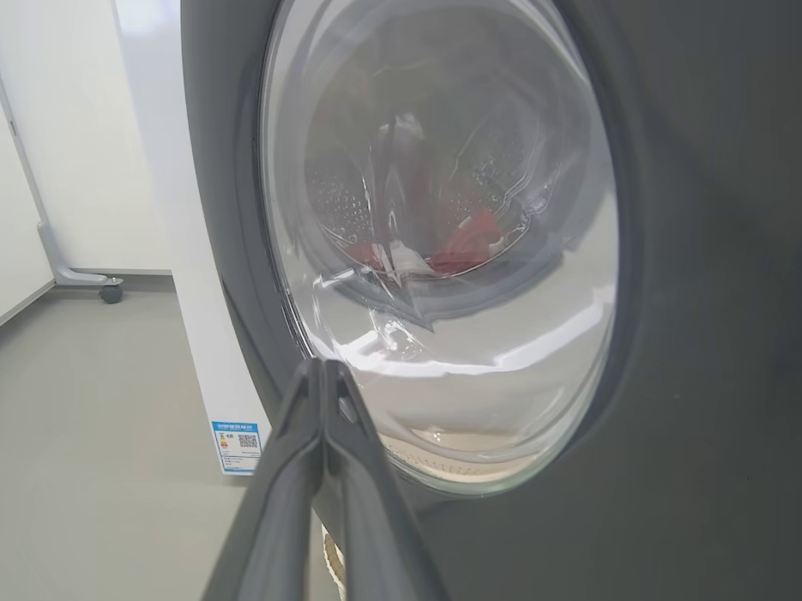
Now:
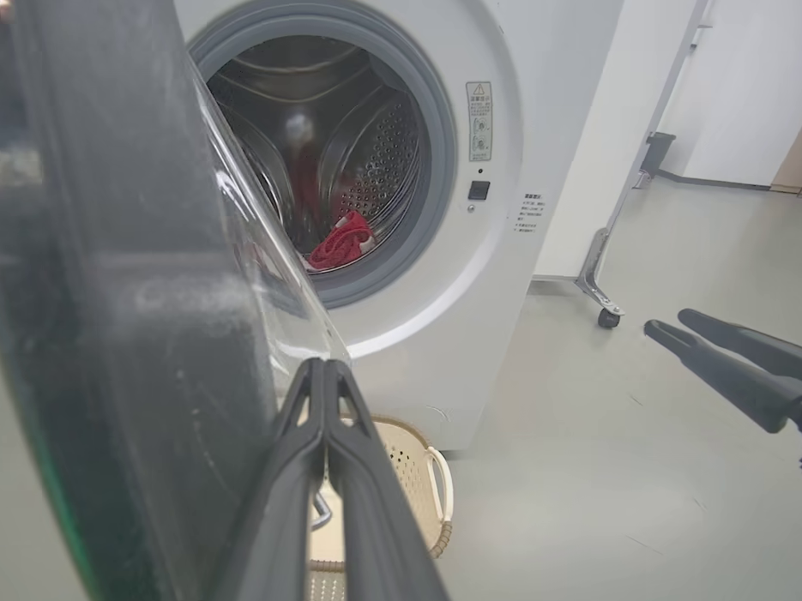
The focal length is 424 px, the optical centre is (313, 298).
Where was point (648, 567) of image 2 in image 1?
out of view
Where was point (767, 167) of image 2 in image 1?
out of view
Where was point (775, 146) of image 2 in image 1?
out of view
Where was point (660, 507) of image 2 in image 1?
out of view
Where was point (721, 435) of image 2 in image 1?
out of view
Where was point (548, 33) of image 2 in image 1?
out of view
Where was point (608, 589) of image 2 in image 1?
out of view
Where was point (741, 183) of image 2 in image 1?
out of view
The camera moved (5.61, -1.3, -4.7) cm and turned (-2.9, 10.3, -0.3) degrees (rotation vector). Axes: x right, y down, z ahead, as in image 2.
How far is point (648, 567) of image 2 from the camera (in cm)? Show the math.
In image 1: out of view, so can't triangulate
Depth by eye ≈ 54.5 cm
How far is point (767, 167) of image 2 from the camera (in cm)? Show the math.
In image 1: out of view, so can't triangulate
Depth by eye ≈ 254.8 cm
